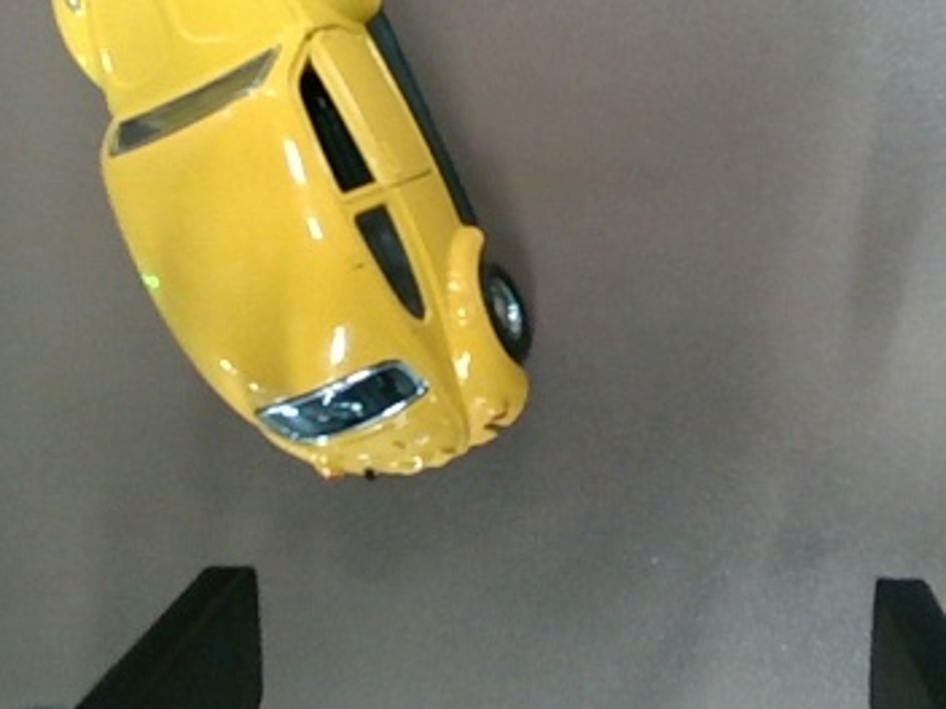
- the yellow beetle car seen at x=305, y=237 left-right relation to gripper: left
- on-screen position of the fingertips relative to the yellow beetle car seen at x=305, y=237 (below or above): below
